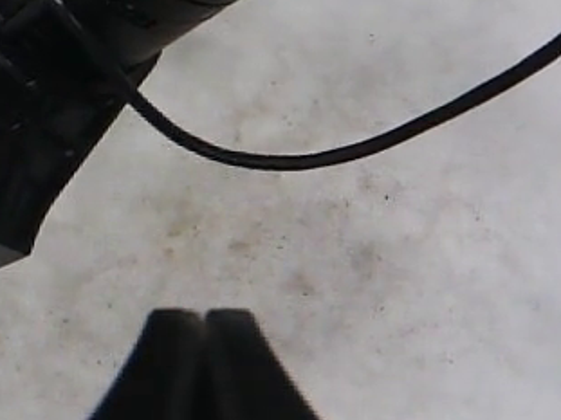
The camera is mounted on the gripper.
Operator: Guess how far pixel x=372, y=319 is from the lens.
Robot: 38.1 centimetres
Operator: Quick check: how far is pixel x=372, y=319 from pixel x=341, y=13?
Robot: 14.2 centimetres
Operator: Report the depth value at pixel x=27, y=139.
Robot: 22.7 centimetres
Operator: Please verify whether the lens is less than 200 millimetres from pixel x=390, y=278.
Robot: No
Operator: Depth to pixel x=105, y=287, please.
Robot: 34.6 centimetres
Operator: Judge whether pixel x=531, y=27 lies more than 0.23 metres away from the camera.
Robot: Yes
